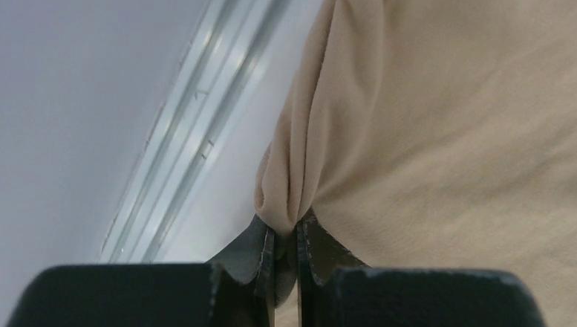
[request] Measured from the camera, is the point at <458, 135> farther than the spot at pixel <36, 102>? Yes or no?
[reply] no
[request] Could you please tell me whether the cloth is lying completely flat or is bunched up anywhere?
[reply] Bunched up near the gripper fingertips
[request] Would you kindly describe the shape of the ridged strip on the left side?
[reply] It is long, narrow and straight, with parallel grooves running along it.
[request] Give the depth of the spot at pixel <317, 120> relative to the camera.
[reply] 139 millimeters
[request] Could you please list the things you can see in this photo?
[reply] A piece of tan fabric, a dark two-fingered gripper, and a pale surface with a ridged strip are in view.
